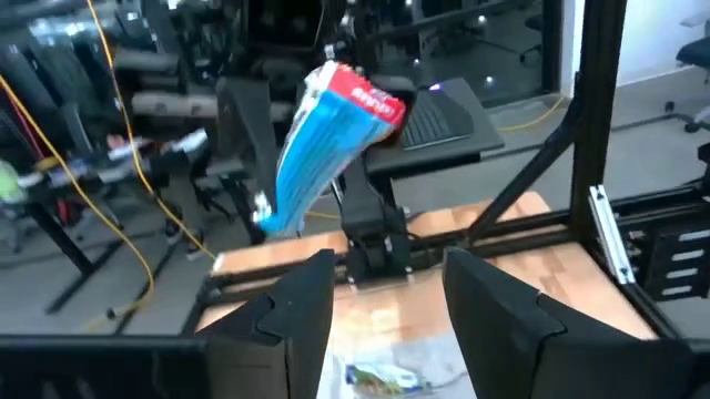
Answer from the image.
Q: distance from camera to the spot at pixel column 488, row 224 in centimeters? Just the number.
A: 63.1
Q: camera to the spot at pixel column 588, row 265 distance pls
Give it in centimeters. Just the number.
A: 59.2
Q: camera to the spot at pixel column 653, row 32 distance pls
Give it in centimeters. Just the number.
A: 273.6
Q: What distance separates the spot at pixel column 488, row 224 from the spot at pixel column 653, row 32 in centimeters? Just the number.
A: 323.6
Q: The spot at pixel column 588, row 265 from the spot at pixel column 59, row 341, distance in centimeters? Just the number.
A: 69.9
